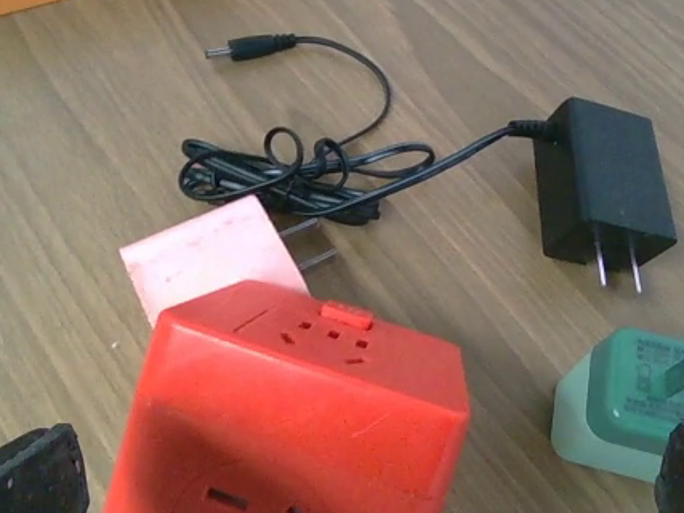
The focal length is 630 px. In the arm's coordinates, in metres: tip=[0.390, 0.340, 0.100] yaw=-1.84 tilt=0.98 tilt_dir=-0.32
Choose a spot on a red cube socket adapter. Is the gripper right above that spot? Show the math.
Red cube socket adapter: at (298, 422)
Spot straight below the gripper: (368, 478)
Offset right in the image ≈ -0.013 m
Offset up in the image ≈ 0.009 m
Image right, in the arm's axes = (cos(yaw), sin(yaw)) = (cos(-1.84), sin(-1.84)) = (-0.266, -0.964)
Image up, in the arm's axes = (-sin(yaw), cos(yaw)) = (0.964, -0.266)
Move = offset right * image right + offset up * image up = -0.013 * (-0.266, -0.964) + 0.009 * (0.964, -0.266) = (0.012, 0.010) m
Goal = tip + move = (0.390, 0.340) + (0.012, 0.010) = (0.402, 0.350) m
Distance to move = sqrt(0.012^2 + 0.010^2) = 0.016 m
Lined up (within 0.02 m)? 0.016 < 0.02, so yes
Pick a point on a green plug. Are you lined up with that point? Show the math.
Green plug: at (641, 382)
Spot straight below the gripper: (368, 478)
Offset right in the image ≈ 0.066 m
Offset up in the image ≈ 0.028 m
Image right, in the arm's axes = (cos(yaw), sin(yaw)) = (cos(-1.84), sin(-1.84)) = (-0.266, -0.964)
Image up, in the arm's axes = (-sin(yaw), cos(yaw)) = (0.964, -0.266)
Move = offset right * image right + offset up * image up = 0.066 * (-0.266, -0.964) + 0.028 * (0.964, -0.266) = (0.009, -0.071) m
Goal = tip + move = (0.390, 0.340) + (0.009, -0.071) = (0.399, 0.269) m
Distance to move = sqrt(0.009^2 + (-0.071)^2) = 0.072 m
Lined up (within 0.02 m)? 0.072 >= 0.02, so no
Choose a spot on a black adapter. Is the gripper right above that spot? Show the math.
Black adapter: at (604, 206)
Spot straight below the gripper: (368, 478)
Offset right in the image ≈ 0.074 m
Offset up in the image ≈ 0.087 m
Image right, in the arm's axes = (cos(yaw), sin(yaw)) = (cos(-1.84), sin(-1.84)) = (-0.266, -0.964)
Image up, in the arm's axes = (-sin(yaw), cos(yaw)) = (0.964, -0.266)
Move = offset right * image right + offset up * image up = 0.074 * (-0.266, -0.964) + 0.087 * (0.964, -0.266) = (0.064, -0.094) m
Goal = tip + move = (0.390, 0.340) + (0.064, -0.094) = (0.454, 0.246) m
Distance to move = sqrt(0.064^2 + (-0.094)^2) = 0.114 m
Lined up (within 0.02 m)? 0.114 >= 0.02, so no
